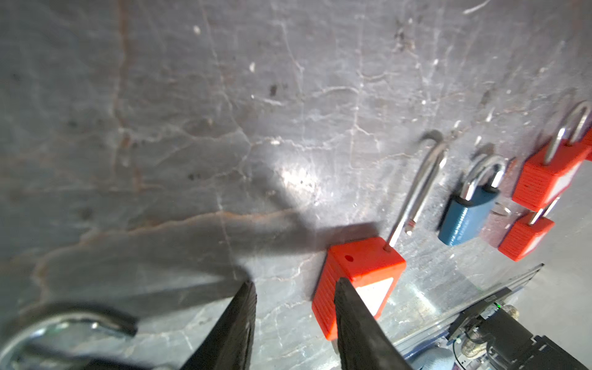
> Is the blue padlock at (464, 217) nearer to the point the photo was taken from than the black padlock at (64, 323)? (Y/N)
N
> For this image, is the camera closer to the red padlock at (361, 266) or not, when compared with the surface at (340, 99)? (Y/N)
N
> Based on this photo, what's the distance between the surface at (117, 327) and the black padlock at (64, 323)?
1.5 cm
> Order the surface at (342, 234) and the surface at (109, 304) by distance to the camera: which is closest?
the surface at (109, 304)
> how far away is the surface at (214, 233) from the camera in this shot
7.7 cm
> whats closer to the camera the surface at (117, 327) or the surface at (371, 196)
the surface at (117, 327)
